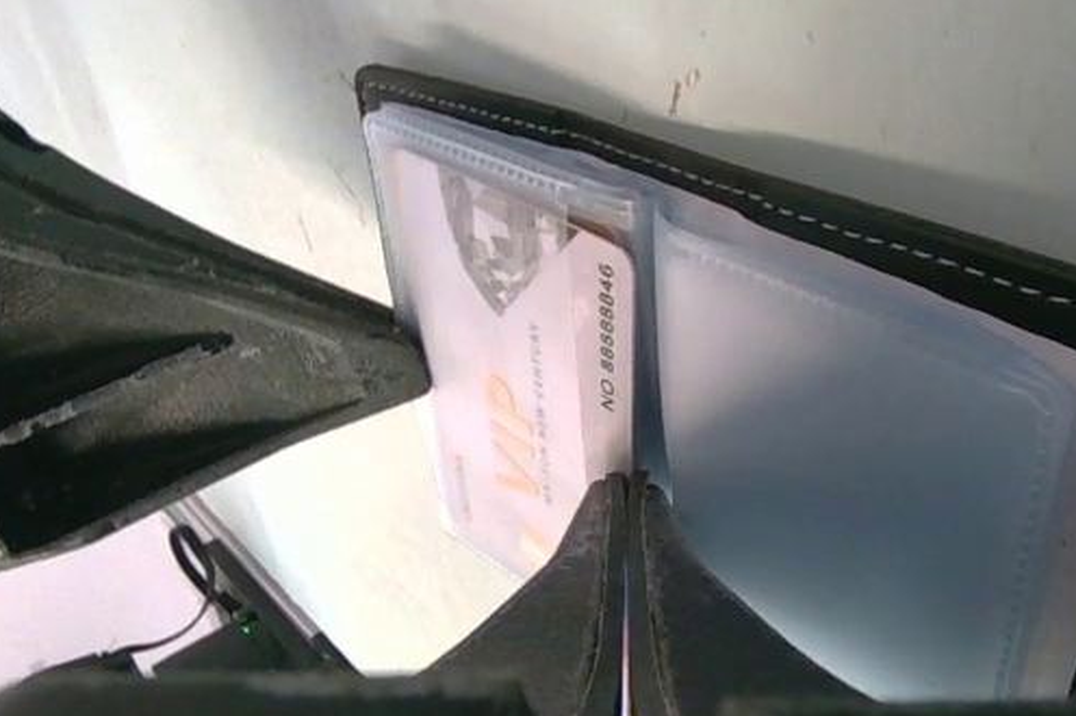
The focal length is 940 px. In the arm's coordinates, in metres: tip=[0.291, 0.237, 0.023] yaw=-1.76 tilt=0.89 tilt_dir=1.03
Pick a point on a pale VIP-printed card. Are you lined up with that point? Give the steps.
Pale VIP-printed card: at (517, 280)
Spot straight below the gripper: (691, 463)
Error right in the image ≈ -0.030 m
Error up in the image ≈ 0.027 m
Image right, in the arm's axes = (cos(yaw), sin(yaw)) = (cos(-1.76), sin(-1.76)) = (-0.188, -0.982)
Image up, in the arm's axes = (-sin(yaw), cos(yaw)) = (0.982, -0.188)
Move = error right * image right + error up * image up = -0.030 * (-0.188, -0.982) + 0.027 * (0.982, -0.188) = (0.032, 0.024) m
New position = tip + move = (0.291, 0.237) + (0.032, 0.024) = (0.323, 0.261) m
Distance to move = sqrt(0.032^2 + 0.024^2) = 0.040 m
Lined up (within 0.02 m)? 0.040 >= 0.02, so no
